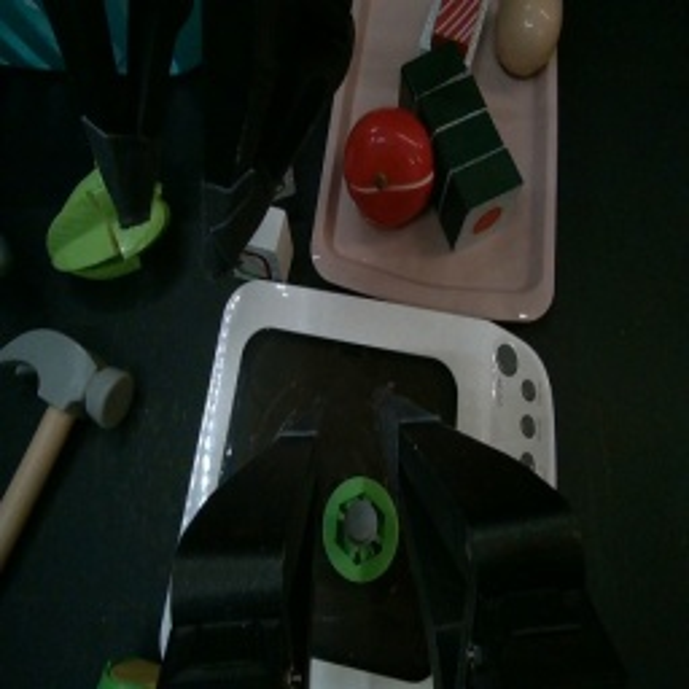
Hey, how wide's the red tomato @ <391, 162>? Tell me briefly. -> Best guess: 5.3 centimetres.
What's the distance to the white kitchen scale @ <512, 405> from the camera position? Tell me briefly. -> Depth: 21.8 centimetres.
Roughly how far is the pink tray @ <536, 216> from the white kitchen scale @ <512, 405> in the actual scene? Tell me briefly. -> Estimated: 10.7 centimetres.
depth from camera for the red tomato @ <391, 162>
Tell me briefly. -> I'd say 24.0 centimetres.
